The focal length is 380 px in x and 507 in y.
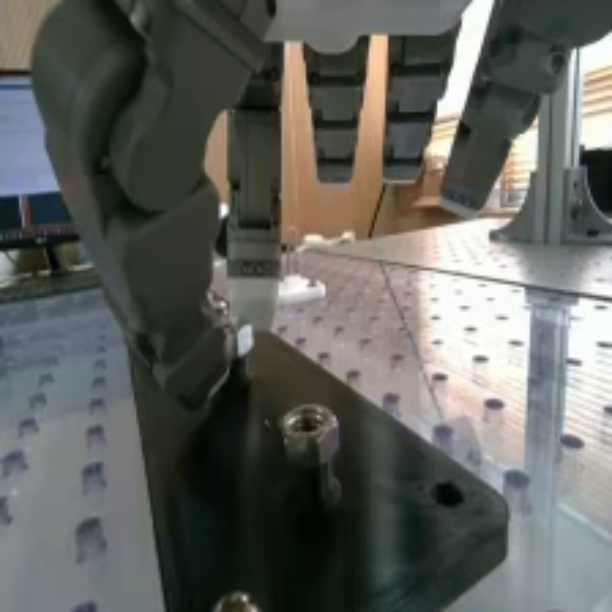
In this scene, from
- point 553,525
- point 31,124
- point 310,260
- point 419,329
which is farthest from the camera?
point 31,124

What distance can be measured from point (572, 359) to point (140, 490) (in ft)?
0.540

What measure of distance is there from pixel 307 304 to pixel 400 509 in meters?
0.194

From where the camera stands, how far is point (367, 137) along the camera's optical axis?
3234 millimetres

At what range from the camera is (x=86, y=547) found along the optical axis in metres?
0.090

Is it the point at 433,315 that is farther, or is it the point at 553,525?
the point at 433,315

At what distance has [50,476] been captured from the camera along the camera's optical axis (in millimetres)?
117

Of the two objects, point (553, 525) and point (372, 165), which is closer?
point (553, 525)

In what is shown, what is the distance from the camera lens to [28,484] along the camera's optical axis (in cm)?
11.4

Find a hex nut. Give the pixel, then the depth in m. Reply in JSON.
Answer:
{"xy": [310, 435], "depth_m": 0.079}

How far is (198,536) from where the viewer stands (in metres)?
0.081

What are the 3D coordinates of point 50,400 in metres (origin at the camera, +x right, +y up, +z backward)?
(-0.116, -0.032, -0.167)

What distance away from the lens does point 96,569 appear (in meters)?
0.084

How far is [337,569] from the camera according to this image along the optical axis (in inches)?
2.75

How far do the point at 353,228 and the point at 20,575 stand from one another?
3242 millimetres

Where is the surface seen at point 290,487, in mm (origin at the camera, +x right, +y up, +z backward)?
(-5, -33, -90)

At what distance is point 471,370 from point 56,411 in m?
0.174

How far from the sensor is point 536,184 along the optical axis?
16.47 inches
